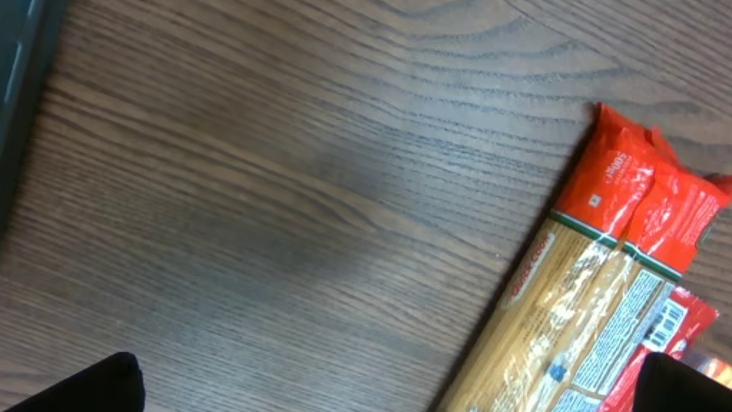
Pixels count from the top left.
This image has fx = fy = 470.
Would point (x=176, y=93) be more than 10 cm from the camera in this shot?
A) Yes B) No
A
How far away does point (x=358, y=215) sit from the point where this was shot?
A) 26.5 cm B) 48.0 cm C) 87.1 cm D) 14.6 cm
A
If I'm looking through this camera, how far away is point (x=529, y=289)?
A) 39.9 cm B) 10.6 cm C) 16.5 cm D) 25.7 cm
D
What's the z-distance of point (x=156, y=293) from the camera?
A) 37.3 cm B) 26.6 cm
B
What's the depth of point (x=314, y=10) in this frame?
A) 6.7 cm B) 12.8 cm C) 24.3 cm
C
